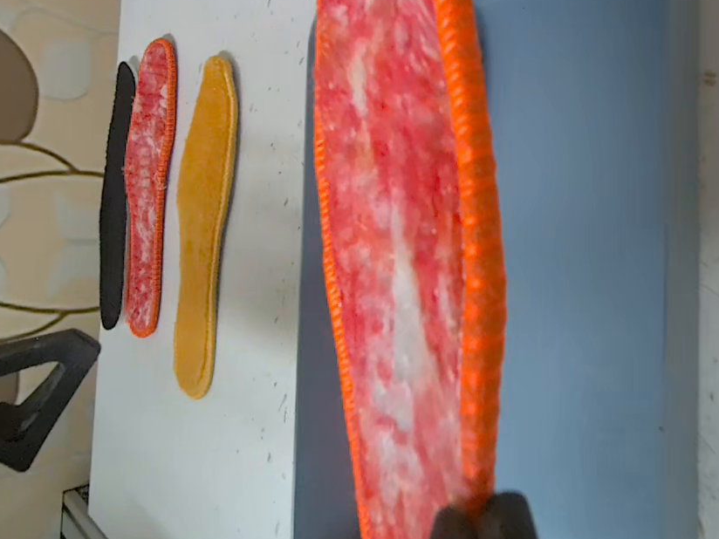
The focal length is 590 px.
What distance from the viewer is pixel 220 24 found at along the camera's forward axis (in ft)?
1.466

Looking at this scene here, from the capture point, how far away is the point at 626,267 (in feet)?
0.633

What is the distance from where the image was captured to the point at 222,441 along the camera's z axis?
446 millimetres

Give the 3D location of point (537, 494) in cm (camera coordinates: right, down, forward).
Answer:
(6.9, 7.8, 22.1)

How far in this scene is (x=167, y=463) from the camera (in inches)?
20.37

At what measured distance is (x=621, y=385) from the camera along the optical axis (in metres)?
0.196

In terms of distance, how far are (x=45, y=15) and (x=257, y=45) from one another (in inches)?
15.20

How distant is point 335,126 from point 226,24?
336 mm

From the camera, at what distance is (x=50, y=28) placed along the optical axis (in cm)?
67.5

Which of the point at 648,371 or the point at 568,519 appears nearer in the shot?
the point at 648,371

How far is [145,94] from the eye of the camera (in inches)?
21.38

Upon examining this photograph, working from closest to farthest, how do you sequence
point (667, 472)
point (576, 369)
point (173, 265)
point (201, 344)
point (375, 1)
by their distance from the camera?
point (375, 1) → point (667, 472) → point (576, 369) → point (201, 344) → point (173, 265)

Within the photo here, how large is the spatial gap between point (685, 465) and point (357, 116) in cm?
14.6

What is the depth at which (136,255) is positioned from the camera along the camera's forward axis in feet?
1.860

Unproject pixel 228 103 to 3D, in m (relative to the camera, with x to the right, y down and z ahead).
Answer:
(-0.088, -0.110, 0.426)

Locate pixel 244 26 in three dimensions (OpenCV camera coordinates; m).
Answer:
(-0.077, -0.159, 0.418)

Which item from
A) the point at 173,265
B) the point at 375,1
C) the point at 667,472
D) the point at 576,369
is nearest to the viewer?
the point at 375,1

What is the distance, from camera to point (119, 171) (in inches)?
24.77

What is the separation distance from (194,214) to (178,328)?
0.282 feet

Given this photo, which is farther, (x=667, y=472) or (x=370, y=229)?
(x=667, y=472)

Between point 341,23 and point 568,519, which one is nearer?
point 341,23

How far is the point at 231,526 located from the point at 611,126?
36.1 cm

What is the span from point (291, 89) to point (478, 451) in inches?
12.31
